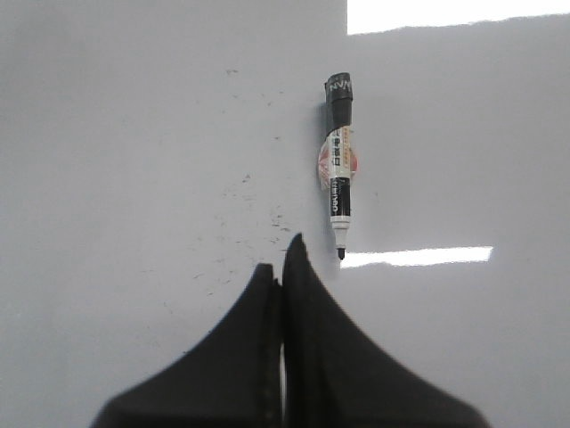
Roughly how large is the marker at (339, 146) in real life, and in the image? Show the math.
True span ≈ 13.5 cm
Edge pixels: (338, 73), (341, 259)
Span in the image = √((341 - 338)² + (259 - 73)²) = 186 px
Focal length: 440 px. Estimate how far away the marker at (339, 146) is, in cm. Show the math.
Distance = focal length · true span / span in the image = 440 · 13.5 / 186 = 31.9 cm
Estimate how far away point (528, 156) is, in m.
0.332
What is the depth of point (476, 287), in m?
0.314
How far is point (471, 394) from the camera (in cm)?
30.0
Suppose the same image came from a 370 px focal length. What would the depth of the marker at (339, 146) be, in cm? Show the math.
Distance = focal length · true span / span in the image = 370 · 13.5 / 186 = 26.9 cm
